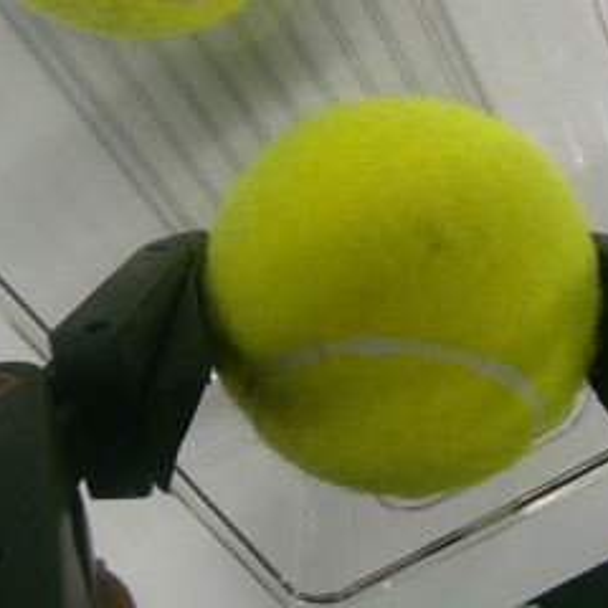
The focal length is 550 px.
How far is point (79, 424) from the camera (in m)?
0.075
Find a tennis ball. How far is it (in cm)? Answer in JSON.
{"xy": [401, 272], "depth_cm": 8.4}
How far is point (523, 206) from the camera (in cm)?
8.8
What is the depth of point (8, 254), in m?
0.157
